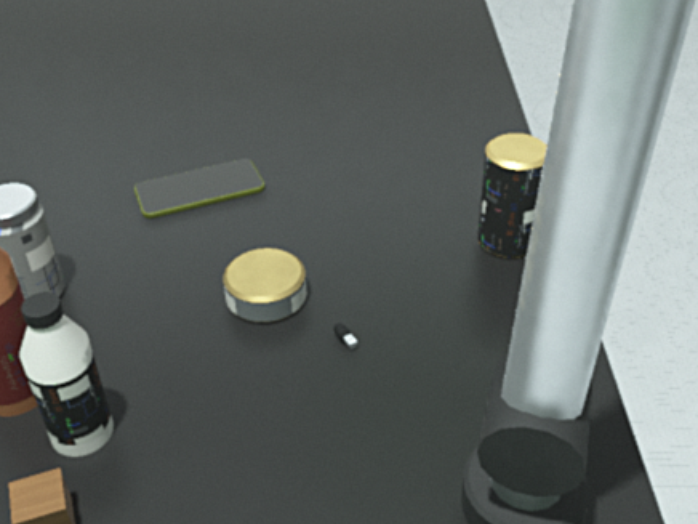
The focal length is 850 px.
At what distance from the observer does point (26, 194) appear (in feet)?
2.733

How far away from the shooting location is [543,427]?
0.577 metres

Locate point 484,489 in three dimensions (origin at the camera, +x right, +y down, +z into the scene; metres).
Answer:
(0.104, 0.175, 0.666)

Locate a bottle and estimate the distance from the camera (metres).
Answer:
[64, 377], 0.678 metres

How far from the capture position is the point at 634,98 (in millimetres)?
429

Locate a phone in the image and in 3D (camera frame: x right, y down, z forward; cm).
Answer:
(197,188), at (-18.7, -9.1, 104.2)

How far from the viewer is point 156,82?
128.3 centimetres

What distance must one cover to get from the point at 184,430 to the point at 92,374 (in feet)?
0.343

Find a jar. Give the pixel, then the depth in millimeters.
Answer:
(21, 236), 823 millimeters

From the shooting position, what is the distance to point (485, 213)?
3.008 feet

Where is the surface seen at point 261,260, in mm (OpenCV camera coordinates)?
(-92, -2, 887)

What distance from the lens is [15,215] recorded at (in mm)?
810

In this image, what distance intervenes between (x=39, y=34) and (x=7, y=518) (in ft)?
3.261

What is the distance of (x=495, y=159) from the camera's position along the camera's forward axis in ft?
2.855

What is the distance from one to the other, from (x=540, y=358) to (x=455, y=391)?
0.245m

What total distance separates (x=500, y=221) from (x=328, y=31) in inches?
25.04

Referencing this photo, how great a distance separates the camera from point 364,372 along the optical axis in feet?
2.656
